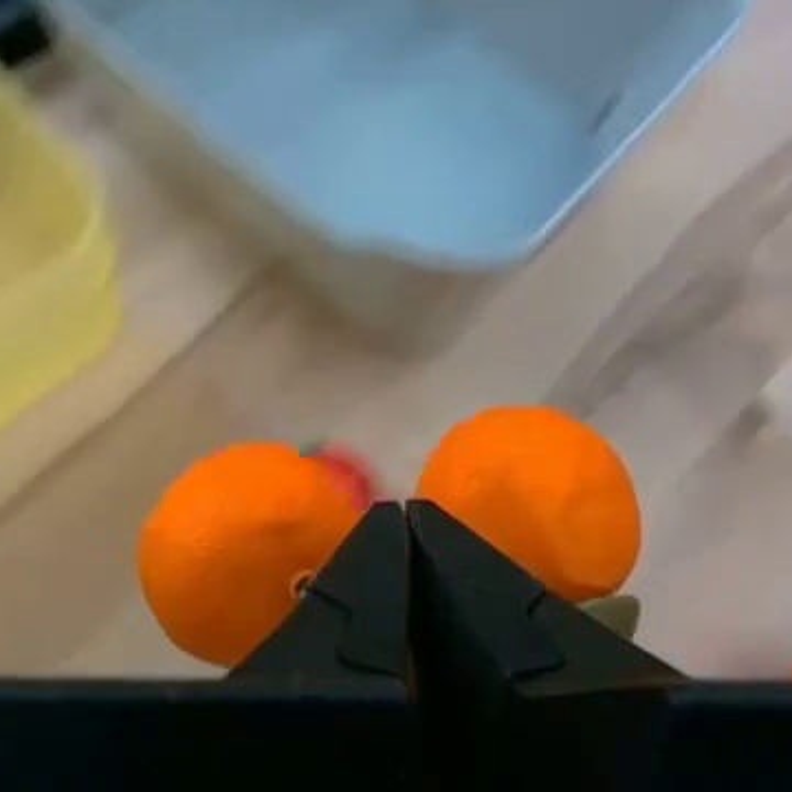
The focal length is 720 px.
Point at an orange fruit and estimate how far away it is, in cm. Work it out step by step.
Pixel: (254, 518)
Opposite edges: (168, 633), (299, 456)
Size in the image = √((299 − 168)² + (633 − 456)²) = 220 px
Physical size ≈ 3.7 cm
Depth = focal length × physical size ÷ size in the image = 720 × 3.7 ÷ 220 = 12.1 cm
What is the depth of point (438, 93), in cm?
27.0
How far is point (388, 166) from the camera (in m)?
0.260
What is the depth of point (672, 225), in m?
0.263
